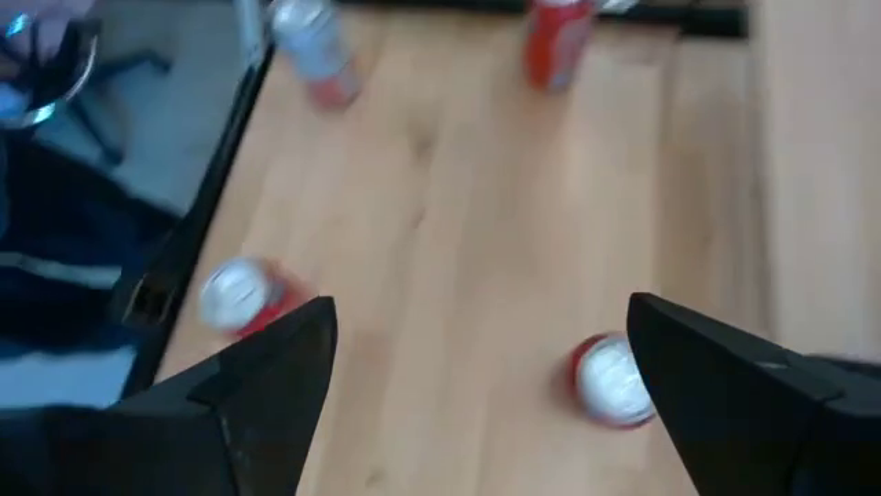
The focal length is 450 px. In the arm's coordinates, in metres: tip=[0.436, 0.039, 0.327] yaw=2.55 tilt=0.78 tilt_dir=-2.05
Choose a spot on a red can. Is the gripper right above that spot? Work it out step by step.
Red can: at (567, 21)
Spot straight below the gripper: (488, 412)
Gap right in the image ≈ 0.089 m
Gap up in the image ≈ 0.335 m
Image right, in the arm's axes = (cos(yaw), sin(yaw)) = (cos(2.55), sin(2.55)) = (-0.830, 0.558)
Image up, in the arm's axes = (-sin(yaw), cos(yaw)) = (-0.558, -0.830)
Move = gap right · image right + gap up · image up = 0.089 · (-0.830, 0.558) + 0.335 · (-0.558, -0.830) = (-0.261, -0.228) m
Target = tip + move = (0.436, 0.039) + (-0.261, -0.228) = (0.175, -0.189) m
Length of the move = √((-0.261)² + (-0.228)²) = 0.347 m
Lined up (within 0.02 m)? 0.347 ≥ 0.02, so no
